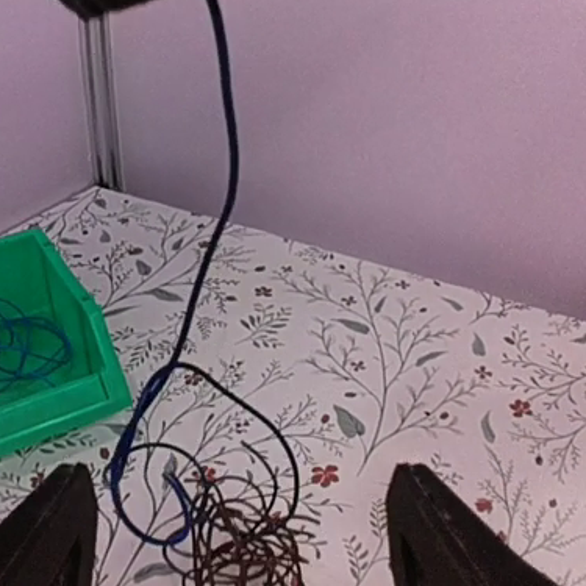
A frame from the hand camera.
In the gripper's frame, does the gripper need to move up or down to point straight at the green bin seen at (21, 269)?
To aim directly at the green bin seen at (21, 269), the end effector must shift, in its own frame, down.
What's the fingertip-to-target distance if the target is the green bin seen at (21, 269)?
The green bin seen at (21, 269) lies roughly 38.3 cm from the fingertips.
